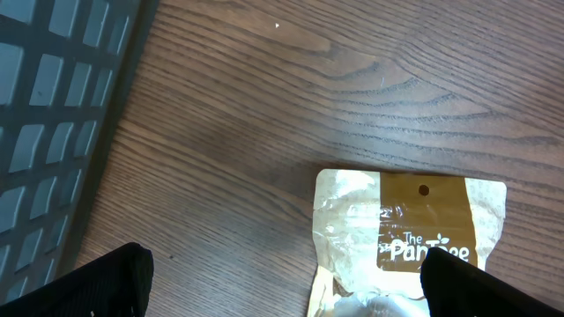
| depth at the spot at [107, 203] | 0.25 metres |
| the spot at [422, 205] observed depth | 0.19 metres |
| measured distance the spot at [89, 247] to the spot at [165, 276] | 0.08 metres |
